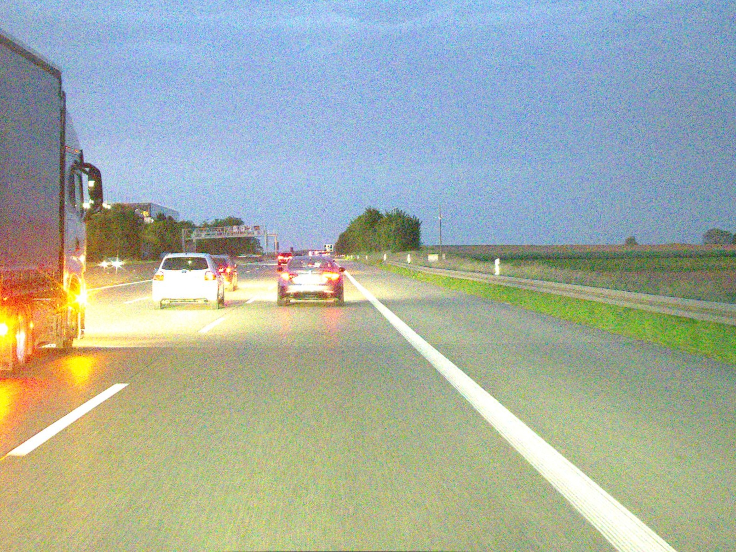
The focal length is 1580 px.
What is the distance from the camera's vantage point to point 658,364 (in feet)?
70.1

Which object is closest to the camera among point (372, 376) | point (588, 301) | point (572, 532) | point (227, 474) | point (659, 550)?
point (659, 550)

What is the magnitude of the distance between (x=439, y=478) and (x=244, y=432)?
308cm

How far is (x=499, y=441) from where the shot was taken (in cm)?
1262

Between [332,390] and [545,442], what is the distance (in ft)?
16.3

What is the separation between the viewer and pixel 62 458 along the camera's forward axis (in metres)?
11.4

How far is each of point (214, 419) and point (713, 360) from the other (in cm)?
1022

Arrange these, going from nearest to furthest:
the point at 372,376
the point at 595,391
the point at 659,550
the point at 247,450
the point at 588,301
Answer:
the point at 659,550 → the point at 247,450 → the point at 595,391 → the point at 372,376 → the point at 588,301

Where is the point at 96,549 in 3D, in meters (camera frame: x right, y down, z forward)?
(-1.37, 1.37, 7.94)

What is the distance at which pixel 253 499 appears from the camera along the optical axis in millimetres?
9661

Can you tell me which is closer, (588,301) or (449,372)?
(449,372)

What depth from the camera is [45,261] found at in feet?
64.6

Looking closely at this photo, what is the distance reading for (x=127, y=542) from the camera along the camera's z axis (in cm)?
815

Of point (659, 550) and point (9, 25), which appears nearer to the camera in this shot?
point (659, 550)

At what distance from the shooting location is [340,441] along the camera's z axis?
12.6 m

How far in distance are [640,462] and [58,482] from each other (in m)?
4.13

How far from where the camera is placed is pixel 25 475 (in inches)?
418

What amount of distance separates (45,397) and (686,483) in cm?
798

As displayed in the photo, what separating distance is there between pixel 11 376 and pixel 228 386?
256cm

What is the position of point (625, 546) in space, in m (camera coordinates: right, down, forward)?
(1.33, 1.39, 8.16)

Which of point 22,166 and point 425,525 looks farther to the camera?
point 22,166

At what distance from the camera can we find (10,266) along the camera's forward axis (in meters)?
17.7

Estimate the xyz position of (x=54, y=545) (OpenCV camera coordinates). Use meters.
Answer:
(-1.60, 1.37, 8.02)
